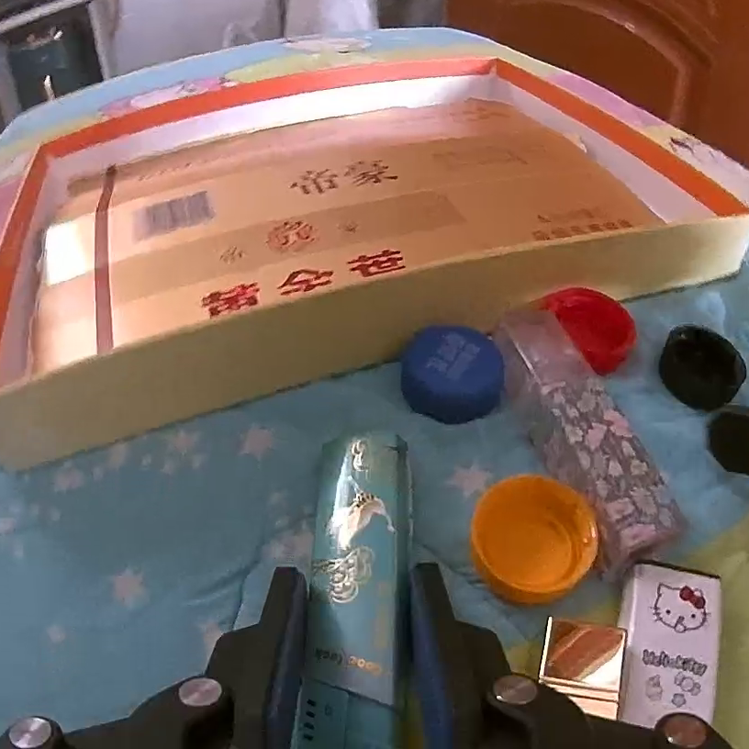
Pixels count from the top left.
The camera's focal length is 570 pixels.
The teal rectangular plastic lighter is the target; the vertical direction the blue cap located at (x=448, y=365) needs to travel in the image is down.
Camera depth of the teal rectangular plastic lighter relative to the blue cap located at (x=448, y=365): closer.
